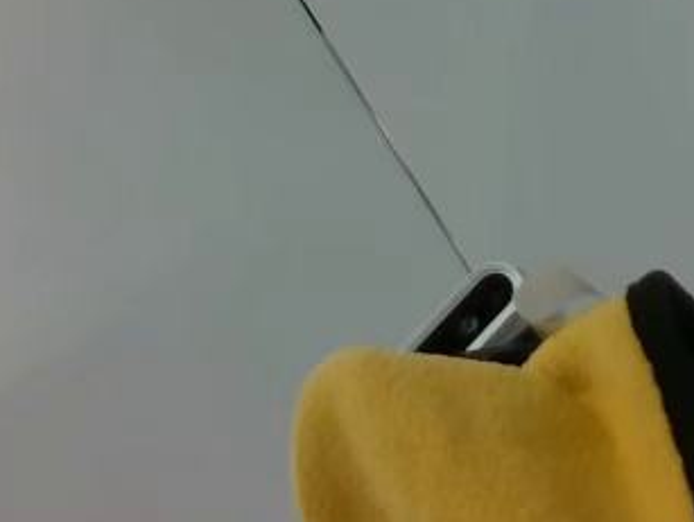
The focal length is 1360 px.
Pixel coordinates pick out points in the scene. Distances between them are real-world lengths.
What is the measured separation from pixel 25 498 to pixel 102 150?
0.212 m

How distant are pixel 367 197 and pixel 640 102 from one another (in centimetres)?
17.8

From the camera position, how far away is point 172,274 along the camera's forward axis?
0.837 metres

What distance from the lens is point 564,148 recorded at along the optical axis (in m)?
0.826

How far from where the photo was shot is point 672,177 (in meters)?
0.810

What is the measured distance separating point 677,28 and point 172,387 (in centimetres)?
37.7

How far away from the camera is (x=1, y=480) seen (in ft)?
2.676

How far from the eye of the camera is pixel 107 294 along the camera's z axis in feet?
2.750

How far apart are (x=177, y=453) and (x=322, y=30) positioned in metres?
0.276

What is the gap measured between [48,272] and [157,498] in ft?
0.503

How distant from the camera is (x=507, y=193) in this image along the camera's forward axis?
82.4 cm

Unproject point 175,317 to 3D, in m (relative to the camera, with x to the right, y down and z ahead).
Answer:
(-0.102, 0.033, 0.829)

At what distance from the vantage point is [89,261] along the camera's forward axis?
0.845m

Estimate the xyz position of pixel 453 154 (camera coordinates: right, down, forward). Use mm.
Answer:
(65, -65, 835)

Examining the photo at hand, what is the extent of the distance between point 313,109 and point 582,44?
0.174 m

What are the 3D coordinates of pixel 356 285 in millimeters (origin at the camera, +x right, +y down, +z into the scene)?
(5, 15, 821)

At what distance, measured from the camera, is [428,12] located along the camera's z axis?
2.834 feet

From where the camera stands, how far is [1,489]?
0.814 metres
